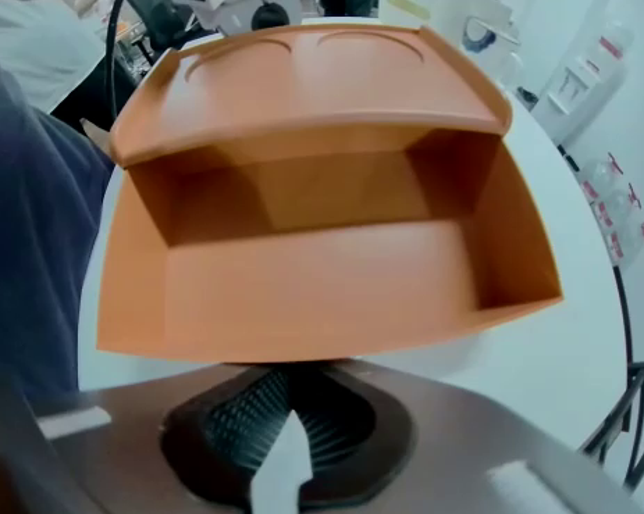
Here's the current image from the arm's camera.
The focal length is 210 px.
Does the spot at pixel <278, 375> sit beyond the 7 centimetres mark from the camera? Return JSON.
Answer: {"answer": true}
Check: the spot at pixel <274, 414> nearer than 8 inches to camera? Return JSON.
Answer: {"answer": true}
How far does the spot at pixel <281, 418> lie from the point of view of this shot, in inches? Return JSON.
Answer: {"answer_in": 3.8}
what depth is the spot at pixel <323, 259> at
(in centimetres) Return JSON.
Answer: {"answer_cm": 13.1}
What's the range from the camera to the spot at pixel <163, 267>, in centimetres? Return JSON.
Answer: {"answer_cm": 12.4}
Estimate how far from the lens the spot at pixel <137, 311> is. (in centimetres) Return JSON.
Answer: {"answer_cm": 10.7}
